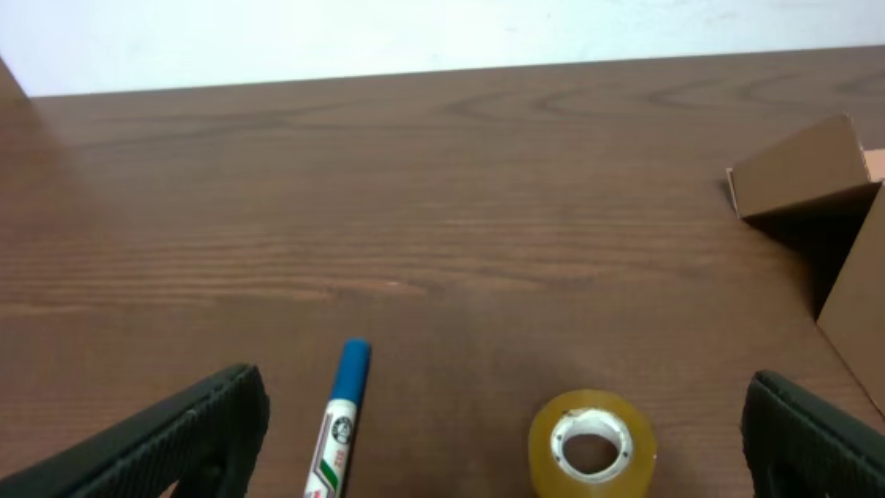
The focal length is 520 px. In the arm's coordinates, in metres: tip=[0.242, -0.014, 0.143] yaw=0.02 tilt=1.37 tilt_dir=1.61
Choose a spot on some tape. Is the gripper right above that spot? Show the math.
Tape: pixel (586, 411)
Spot straight below the gripper: below the picture
Error right in the picture: about 0.033 m
Error up in the picture: about 0.079 m
Picture right, in the arm's axes = (cos(yaw), sin(yaw)) = (cos(0.02), sin(0.02)) = (1.000, 0.020)
Picture up, in the arm's axes = (-sin(yaw), cos(yaw)) = (-0.020, 1.000)
Move = error right * picture right + error up * picture up = 0.033 * (1.000, 0.020) + 0.079 * (-0.020, 1.000) = (0.031, 0.080) m
New position = tip + move = (0.242, -0.014) + (0.031, 0.080) = (0.273, 0.066) m
Distance to move = sqrt(0.031^2 + 0.080^2) = 0.086 m
Lined up (within 0.02 m)? 0.086 >= 0.02, so no
